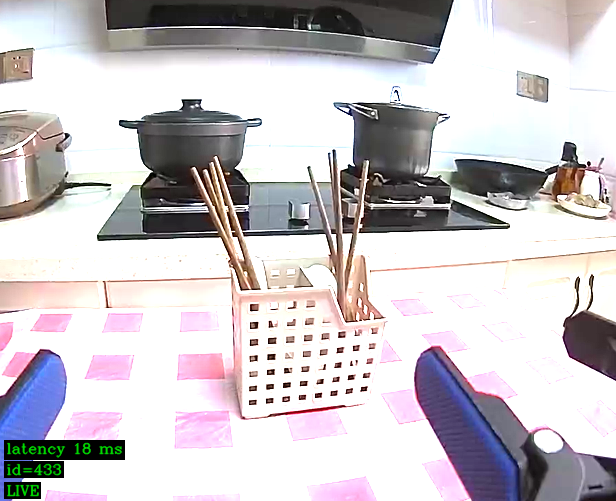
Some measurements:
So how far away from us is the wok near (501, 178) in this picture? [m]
1.130 meters
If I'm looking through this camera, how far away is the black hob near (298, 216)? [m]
0.737 meters
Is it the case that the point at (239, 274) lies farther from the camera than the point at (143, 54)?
no
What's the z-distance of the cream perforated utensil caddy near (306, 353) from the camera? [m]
0.400 meters
